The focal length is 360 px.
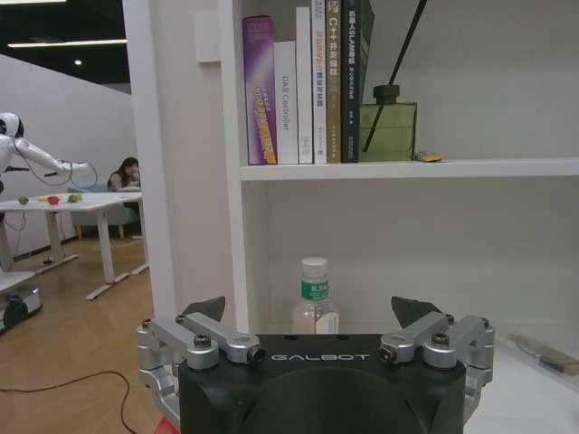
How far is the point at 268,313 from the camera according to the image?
714mm

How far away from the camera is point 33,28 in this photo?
508.9cm

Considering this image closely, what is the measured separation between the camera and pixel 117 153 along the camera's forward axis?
5220mm

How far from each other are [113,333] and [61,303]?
0.790m

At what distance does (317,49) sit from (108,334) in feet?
7.709

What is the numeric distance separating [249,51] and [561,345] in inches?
29.31

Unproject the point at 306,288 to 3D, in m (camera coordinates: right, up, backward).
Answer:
(0.023, -0.098, -0.525)

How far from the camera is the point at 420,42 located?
0.639 meters

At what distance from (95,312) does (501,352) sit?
2664 mm

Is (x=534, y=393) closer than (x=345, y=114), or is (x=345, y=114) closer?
(x=345, y=114)

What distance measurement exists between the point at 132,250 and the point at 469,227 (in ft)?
13.704

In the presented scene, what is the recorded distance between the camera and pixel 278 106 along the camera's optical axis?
0.506m

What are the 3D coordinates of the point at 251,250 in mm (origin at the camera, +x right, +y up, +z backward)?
(-59, -43, -550)

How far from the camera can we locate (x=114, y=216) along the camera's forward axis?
15.424 ft

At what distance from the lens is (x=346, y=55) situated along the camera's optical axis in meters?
0.482

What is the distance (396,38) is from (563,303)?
619 millimetres

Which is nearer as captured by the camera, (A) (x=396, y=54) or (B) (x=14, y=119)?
(A) (x=396, y=54)

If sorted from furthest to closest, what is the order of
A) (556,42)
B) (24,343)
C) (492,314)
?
(24,343)
(492,314)
(556,42)

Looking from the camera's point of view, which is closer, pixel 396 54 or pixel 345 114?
pixel 345 114

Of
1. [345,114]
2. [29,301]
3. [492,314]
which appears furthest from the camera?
[29,301]

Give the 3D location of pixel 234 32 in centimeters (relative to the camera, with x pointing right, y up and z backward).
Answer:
(-7.0, 23.9, -44.6)

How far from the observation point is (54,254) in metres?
3.634

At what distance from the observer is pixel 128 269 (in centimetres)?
349.6
